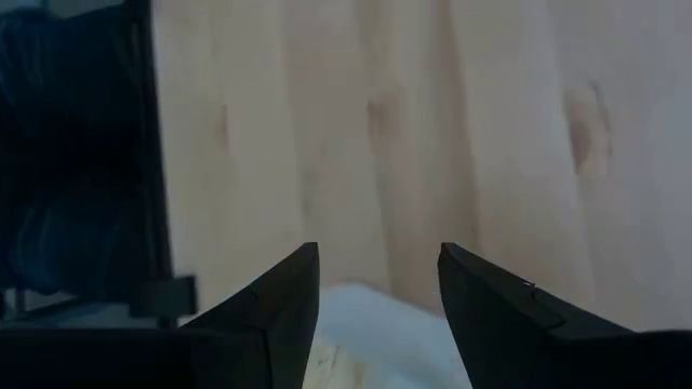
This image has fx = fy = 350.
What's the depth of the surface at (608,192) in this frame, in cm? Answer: 15.2 centimetres
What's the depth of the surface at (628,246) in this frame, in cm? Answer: 14.9 centimetres
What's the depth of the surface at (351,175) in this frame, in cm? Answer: 19.5 centimetres
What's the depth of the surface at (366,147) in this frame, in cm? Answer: 19.2 centimetres
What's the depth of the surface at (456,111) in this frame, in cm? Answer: 17.6 centimetres
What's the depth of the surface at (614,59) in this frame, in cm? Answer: 15.2 centimetres
